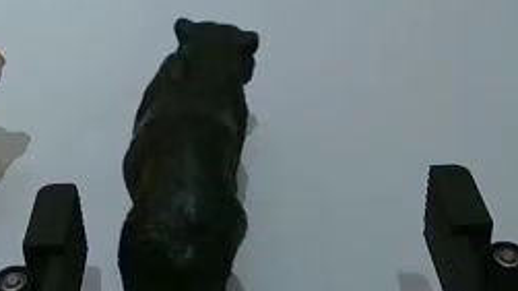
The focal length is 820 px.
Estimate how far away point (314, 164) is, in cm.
23.9
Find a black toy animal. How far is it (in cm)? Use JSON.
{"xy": [184, 228], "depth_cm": 15.1}
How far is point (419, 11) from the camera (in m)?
0.294
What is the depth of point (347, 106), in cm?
25.8
